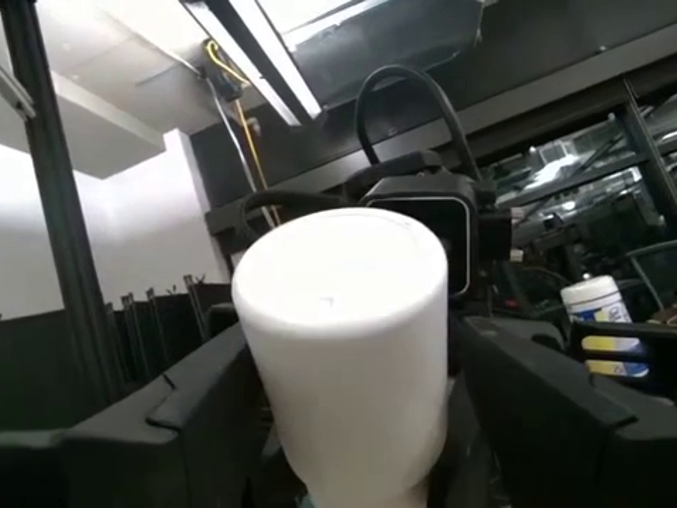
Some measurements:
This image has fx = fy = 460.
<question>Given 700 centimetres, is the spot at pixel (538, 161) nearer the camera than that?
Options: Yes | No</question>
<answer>Yes</answer>
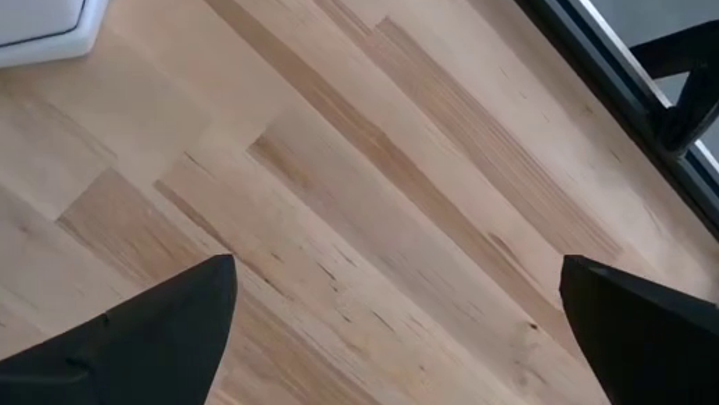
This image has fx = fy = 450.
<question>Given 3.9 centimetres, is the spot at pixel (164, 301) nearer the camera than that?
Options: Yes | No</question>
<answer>No</answer>
